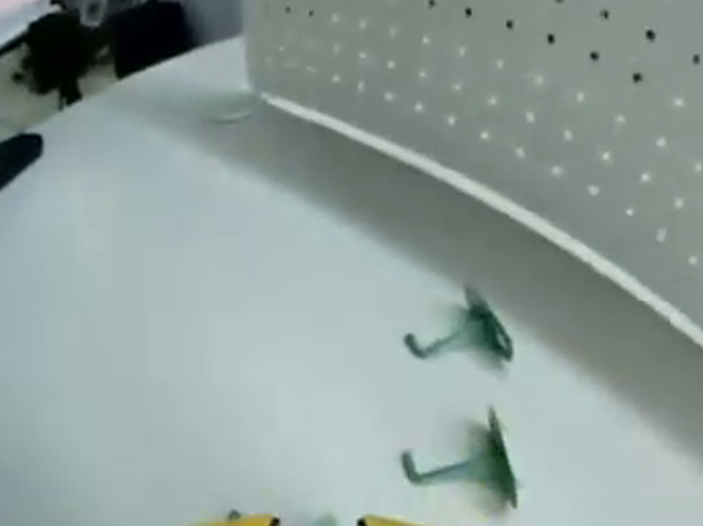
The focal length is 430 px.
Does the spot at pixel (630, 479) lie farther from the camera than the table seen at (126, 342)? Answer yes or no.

no

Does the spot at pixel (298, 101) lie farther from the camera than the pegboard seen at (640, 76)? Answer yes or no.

yes

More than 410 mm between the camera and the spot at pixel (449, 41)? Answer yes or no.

no

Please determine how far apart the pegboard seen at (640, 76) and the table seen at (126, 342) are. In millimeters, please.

Close to 304 mm.

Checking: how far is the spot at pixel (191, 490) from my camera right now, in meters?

Looks like 0.152 m.

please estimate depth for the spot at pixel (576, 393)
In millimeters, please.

I'd estimate 191 mm.

